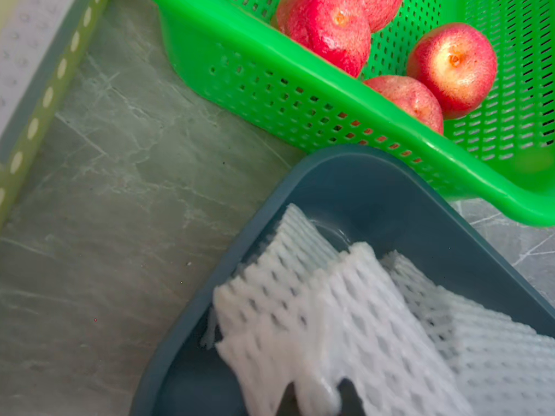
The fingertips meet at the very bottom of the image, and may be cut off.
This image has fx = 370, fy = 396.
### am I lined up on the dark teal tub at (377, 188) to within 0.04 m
yep

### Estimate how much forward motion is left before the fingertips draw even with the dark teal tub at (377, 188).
0.104 m

